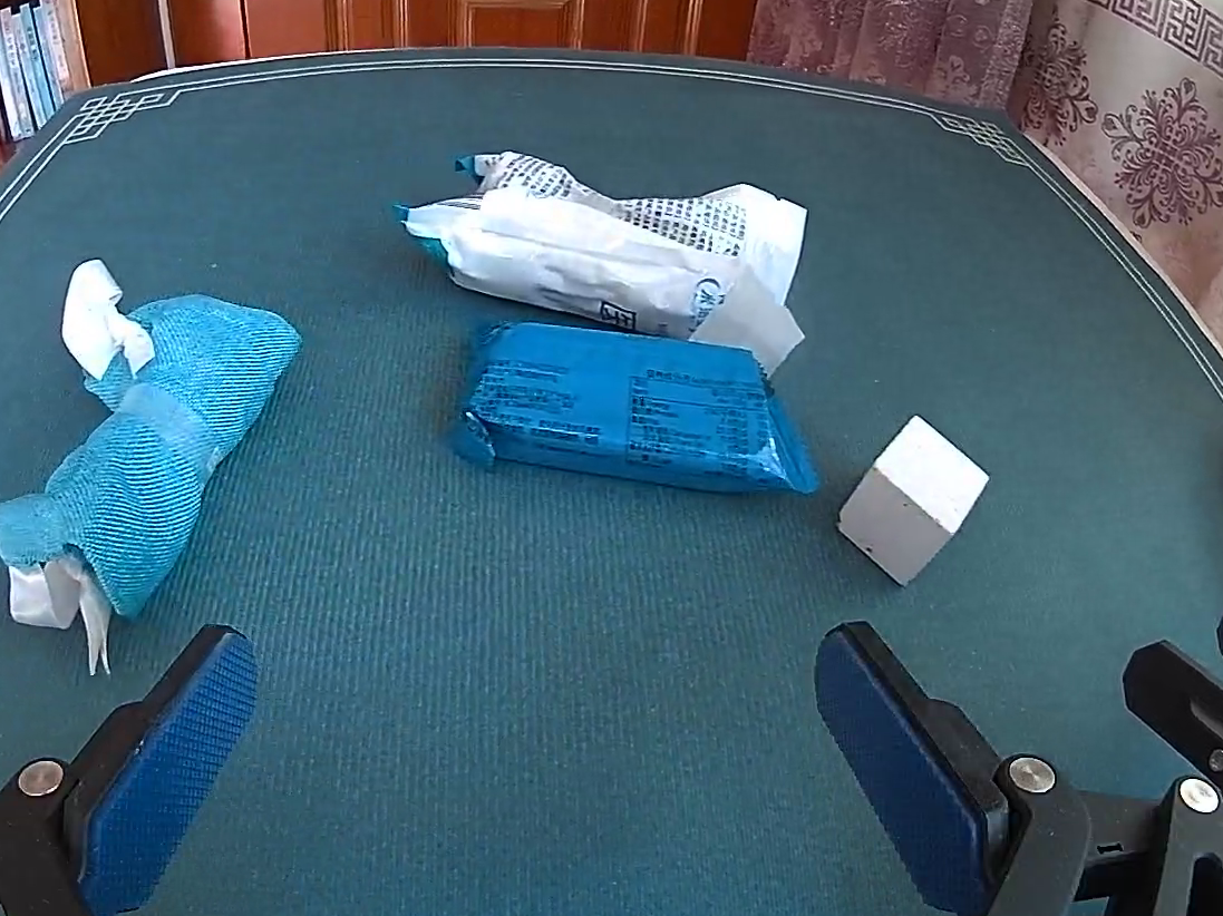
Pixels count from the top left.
Please estimate the real-world length of the blue snack pack located at (680, 413), taking its longest visible dimension.
=> 9.5 centimeters
